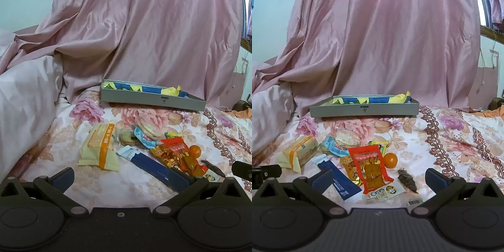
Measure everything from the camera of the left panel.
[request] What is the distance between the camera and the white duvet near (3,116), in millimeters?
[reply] I'd say 167 millimeters.
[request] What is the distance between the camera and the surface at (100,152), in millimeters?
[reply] I'd say 258 millimeters.
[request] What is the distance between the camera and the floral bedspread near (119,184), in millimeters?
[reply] I'd say 240 millimeters.
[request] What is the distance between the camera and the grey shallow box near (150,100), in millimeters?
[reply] I'd say 397 millimeters.
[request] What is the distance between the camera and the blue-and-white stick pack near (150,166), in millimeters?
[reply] I'd say 283 millimeters.
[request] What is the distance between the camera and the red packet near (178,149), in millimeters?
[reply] I'd say 333 millimeters.
